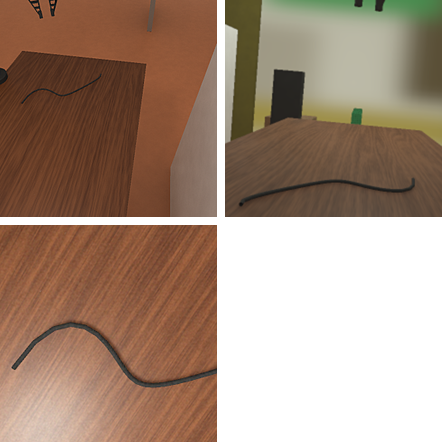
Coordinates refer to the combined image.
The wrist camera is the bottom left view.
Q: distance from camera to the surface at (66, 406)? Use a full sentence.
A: Relative to the camera, the surface at (66, 406) sits at a depth of 38.0 cm.
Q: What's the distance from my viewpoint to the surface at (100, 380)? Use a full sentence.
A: The picture puts the surface at (100, 380) at a depth of 37.1 cm.
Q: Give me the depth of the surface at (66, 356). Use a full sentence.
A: From the viewpoint of this photo, the surface at (66, 356) is 37.1 cm away.
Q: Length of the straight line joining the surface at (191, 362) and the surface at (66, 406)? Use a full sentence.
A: The direct distance between the surface at (191, 362) and the surface at (66, 406) works out to 14.3 cm.
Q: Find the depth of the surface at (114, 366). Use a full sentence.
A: The distance between the lens and the surface at (114, 366) is 36.7 cm.
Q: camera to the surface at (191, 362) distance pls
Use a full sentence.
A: In this image, the depth of the surface at (191, 362) is roughly 35.6 cm.
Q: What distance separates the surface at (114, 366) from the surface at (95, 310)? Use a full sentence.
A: The distance of the surface at (114, 366) from the surface at (95, 310) is about 6.2 cm.
